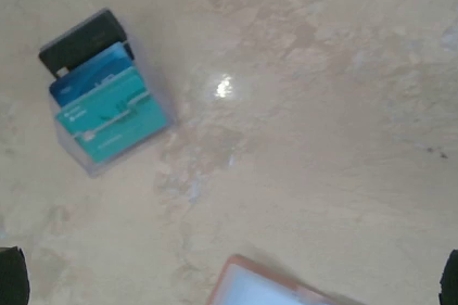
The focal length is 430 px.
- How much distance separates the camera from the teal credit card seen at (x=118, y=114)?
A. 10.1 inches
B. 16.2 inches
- B.
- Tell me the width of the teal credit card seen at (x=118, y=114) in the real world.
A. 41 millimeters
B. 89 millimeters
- B.
